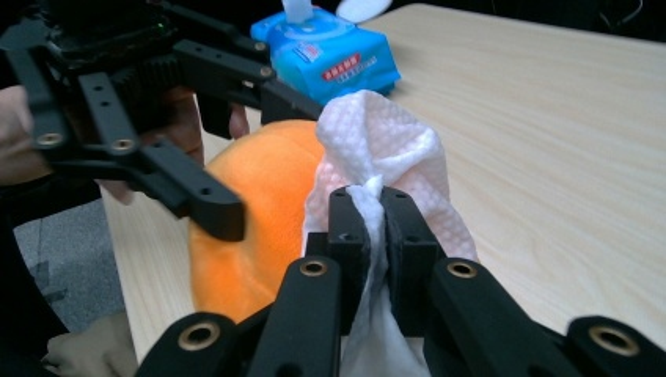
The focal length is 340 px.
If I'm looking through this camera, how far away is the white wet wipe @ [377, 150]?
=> 12.8 centimeters
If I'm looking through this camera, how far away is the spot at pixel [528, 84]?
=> 37.4 centimeters
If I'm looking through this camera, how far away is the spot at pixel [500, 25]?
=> 50.3 centimeters
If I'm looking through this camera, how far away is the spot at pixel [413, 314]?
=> 7.8 centimeters
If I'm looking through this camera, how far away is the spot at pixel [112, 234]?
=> 30.1 centimeters
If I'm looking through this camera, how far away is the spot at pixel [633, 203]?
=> 23.9 centimeters
